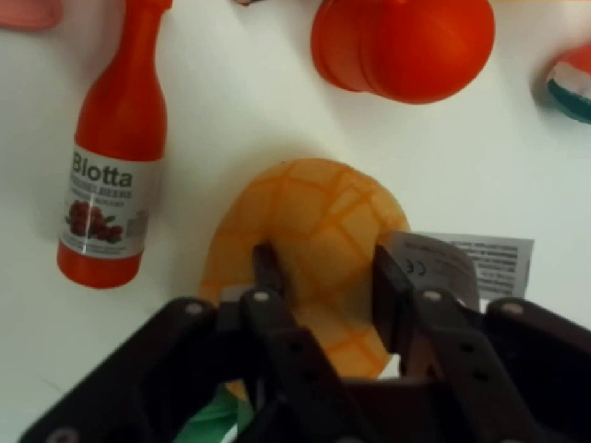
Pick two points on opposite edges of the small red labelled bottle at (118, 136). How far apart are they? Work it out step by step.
True size ≈ 3.1 cm
Opposite edges: (75, 130), (165, 143)
Apparent size = √((165 − 75)² + (143 − 130)²) = 91 px
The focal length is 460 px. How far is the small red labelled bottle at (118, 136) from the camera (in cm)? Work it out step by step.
Depth = focal length × true size ÷ apparent size = 460 × 3.1 ÷ 91 = 15.7 cm
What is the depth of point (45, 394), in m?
0.227
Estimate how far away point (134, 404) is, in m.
0.089
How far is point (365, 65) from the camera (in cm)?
15.6
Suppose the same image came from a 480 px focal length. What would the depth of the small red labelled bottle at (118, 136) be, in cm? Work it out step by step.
Depth = focal length × true size ÷ apparent size = 480 × 3.1 ÷ 91 = 16.4 cm
